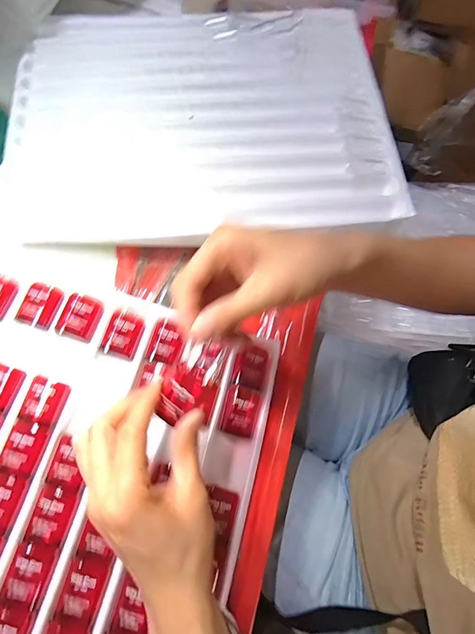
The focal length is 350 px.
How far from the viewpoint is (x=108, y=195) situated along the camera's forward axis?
37.2 centimetres

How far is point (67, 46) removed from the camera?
408 mm

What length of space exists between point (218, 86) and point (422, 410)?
0.416 metres

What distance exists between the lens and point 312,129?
1.247 ft

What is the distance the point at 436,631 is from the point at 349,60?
21.57 inches

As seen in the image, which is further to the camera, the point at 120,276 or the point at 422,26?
the point at 422,26

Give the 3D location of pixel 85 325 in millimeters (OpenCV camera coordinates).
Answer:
(-140, 8, 322)

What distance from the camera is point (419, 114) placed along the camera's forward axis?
1176mm

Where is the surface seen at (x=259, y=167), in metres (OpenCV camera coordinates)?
(0.022, -0.152, 0.369)

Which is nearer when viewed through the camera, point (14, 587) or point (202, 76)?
point (14, 587)

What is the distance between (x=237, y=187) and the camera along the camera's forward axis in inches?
14.52

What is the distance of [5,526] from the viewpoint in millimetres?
260

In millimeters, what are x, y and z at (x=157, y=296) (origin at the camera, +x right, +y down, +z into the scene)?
(-85, -21, 375)

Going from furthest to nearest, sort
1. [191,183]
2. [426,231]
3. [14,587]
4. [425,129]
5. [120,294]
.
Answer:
[425,129] → [426,231] → [191,183] → [120,294] → [14,587]

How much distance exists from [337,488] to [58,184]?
0.449 meters

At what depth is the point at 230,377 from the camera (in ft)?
1.069

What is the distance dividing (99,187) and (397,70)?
1.076 meters

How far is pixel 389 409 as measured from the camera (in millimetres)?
408

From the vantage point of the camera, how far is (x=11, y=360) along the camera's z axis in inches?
12.40

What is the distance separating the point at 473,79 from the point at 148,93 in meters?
1.114

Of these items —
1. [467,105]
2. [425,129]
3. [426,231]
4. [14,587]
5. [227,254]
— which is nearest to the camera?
[227,254]

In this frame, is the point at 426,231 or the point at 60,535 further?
the point at 426,231

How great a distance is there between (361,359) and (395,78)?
1.046m
